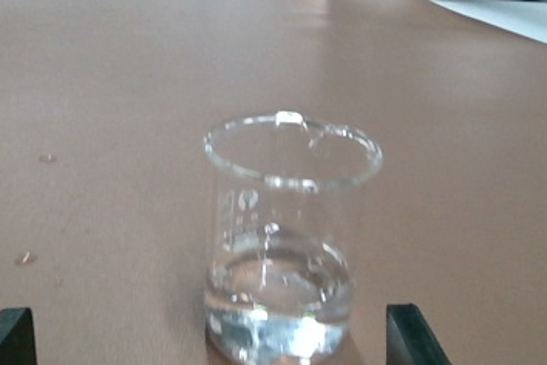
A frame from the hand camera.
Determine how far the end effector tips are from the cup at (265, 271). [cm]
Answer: 3.6cm.
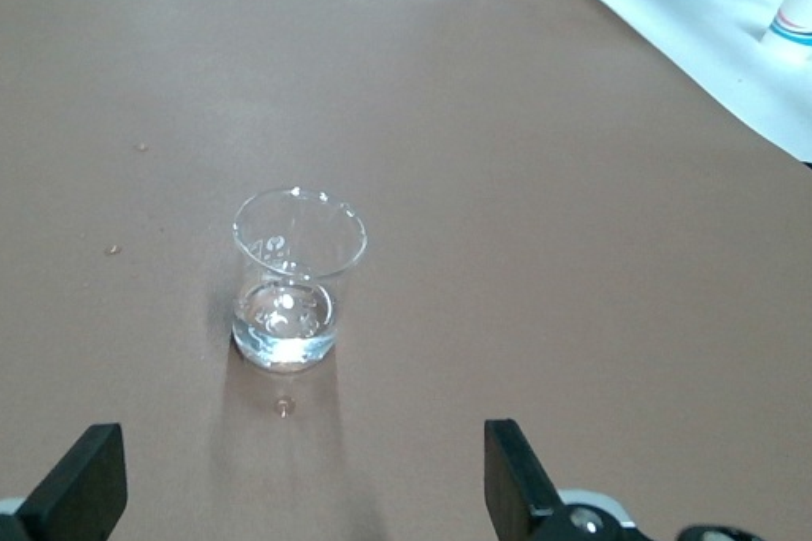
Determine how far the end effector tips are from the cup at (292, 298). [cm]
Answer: 10.2cm.
